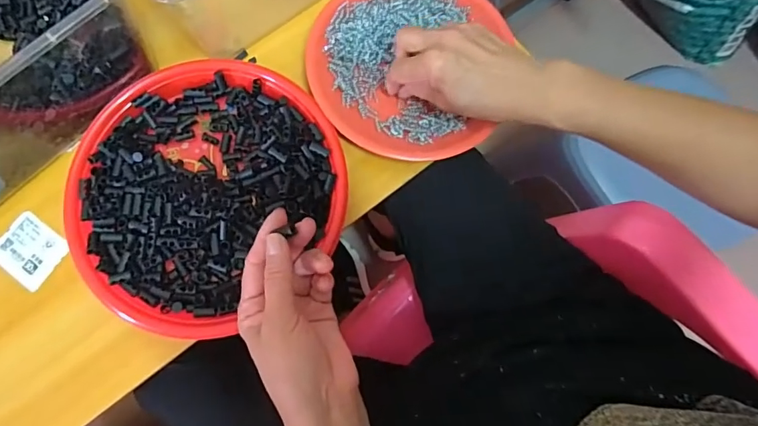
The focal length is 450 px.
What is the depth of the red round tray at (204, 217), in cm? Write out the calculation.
Edge pixels: (63, 201), (346, 199)
Real size: about 25.8 cm
Apparent size = sqrt((346 - 63)^2 + (201 - 199)^2) = 283 px
Depth = focal length * real size / apparent size = 450 * 25.8 / 283 = 41.0 cm
